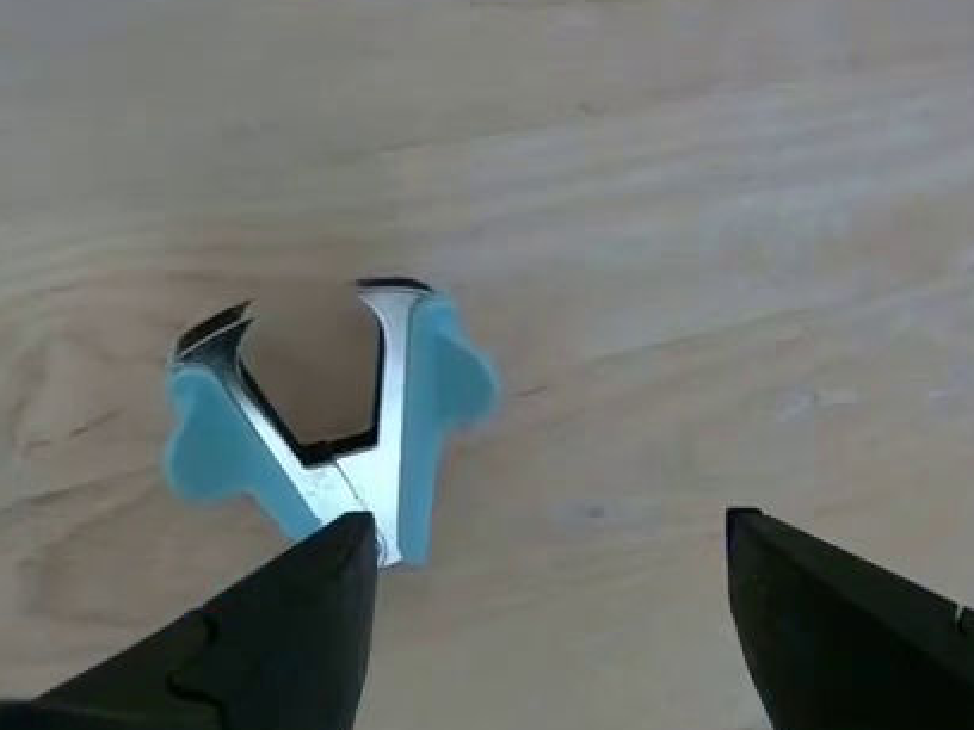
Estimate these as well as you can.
The gap from the gripper tips to the light blue staple remover at x=235, y=454 is around 4.7 cm.
